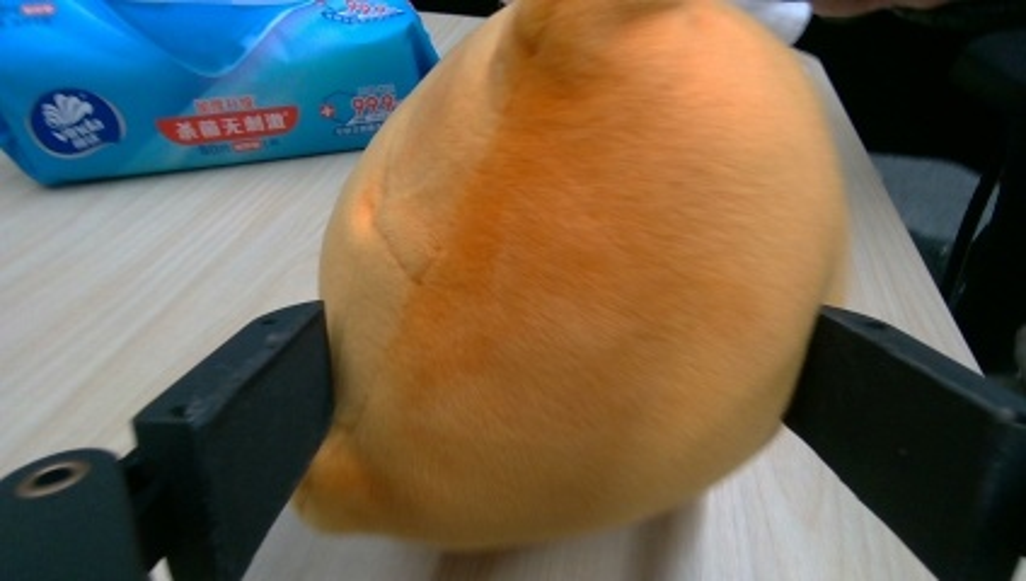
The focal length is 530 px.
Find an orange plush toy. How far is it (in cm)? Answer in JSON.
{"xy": [586, 250], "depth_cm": 7.2}
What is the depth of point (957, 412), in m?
0.064
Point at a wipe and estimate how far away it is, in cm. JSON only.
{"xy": [160, 85], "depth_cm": 22.8}
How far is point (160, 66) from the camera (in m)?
0.226
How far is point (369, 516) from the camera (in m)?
0.085
